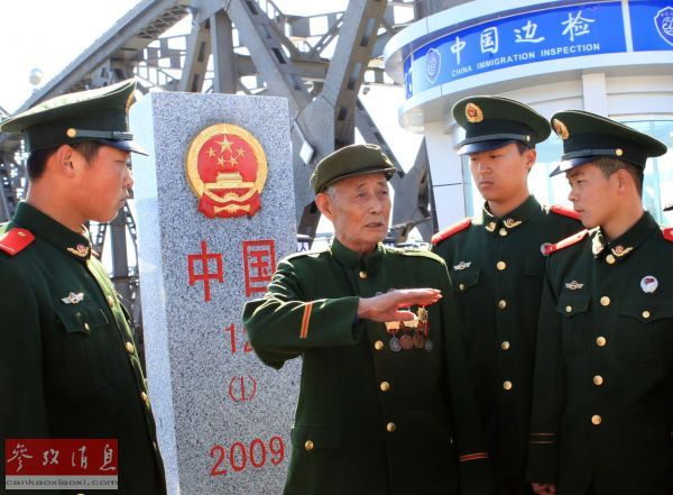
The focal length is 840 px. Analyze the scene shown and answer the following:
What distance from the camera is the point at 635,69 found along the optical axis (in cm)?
837

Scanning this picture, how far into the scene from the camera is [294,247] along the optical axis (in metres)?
5.16

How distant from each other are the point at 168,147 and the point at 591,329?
9.16 ft

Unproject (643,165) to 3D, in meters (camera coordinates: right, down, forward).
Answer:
(1.12, -0.30, 3.07)

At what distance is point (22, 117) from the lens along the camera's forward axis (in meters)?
2.57

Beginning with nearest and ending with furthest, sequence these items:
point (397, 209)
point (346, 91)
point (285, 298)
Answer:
point (285, 298), point (346, 91), point (397, 209)

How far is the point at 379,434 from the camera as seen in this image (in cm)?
269

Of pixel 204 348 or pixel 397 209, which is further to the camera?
pixel 397 209

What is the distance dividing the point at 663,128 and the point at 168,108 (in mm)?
5855

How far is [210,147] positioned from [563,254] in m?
2.47

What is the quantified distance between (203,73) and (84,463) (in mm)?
12414

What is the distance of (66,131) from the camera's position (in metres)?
2.58

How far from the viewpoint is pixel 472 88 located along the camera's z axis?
9.08 metres

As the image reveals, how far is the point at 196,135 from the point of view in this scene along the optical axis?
4902mm

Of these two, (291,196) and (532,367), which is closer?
(532,367)

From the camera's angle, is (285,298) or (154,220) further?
(154,220)

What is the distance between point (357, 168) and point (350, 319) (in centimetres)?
60

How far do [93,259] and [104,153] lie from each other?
0.38m

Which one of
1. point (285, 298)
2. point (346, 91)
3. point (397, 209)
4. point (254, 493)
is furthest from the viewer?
point (397, 209)

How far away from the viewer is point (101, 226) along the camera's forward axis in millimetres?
17406

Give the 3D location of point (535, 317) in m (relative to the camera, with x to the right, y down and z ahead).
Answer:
(0.76, 0.26, 3.19)

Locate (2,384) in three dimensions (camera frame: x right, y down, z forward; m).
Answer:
(-0.88, 0.36, 2.22)

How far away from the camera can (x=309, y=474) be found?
8.78 feet
